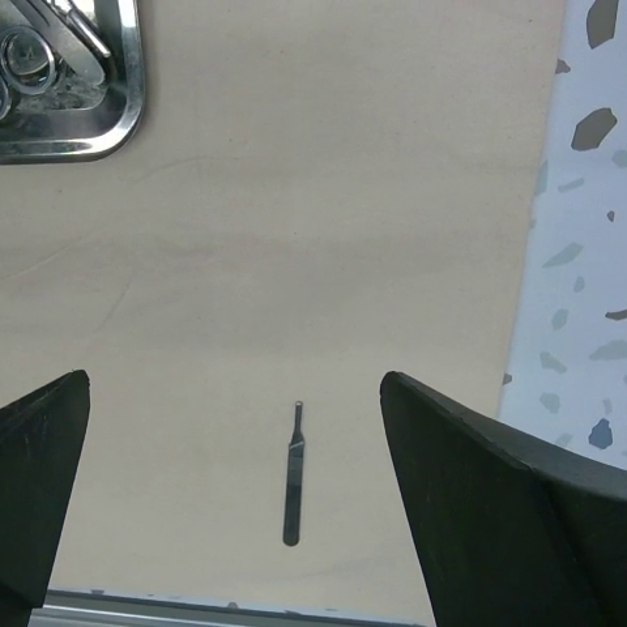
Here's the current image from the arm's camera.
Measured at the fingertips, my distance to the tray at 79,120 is 16.5 centimetres.
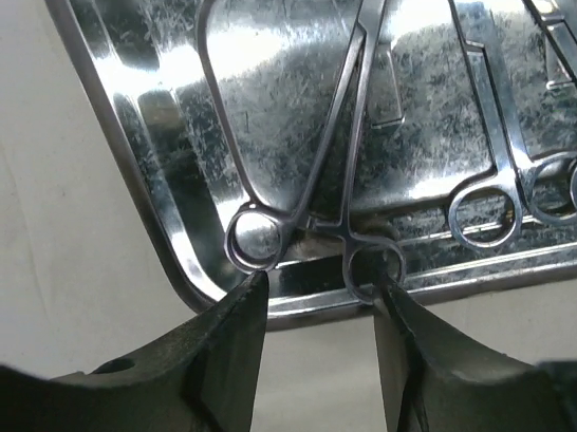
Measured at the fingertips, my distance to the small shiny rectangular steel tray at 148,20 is 10.4 centimetres.
